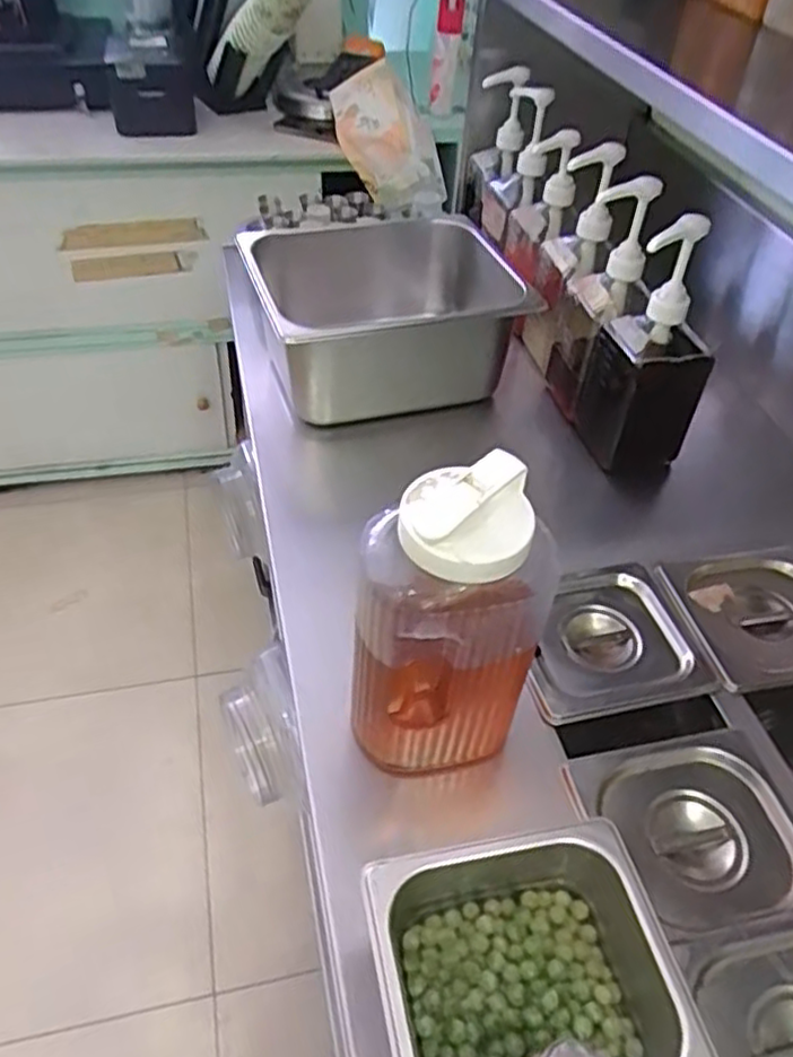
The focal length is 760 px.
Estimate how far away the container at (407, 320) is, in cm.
98.9
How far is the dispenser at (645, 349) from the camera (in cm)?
85.3
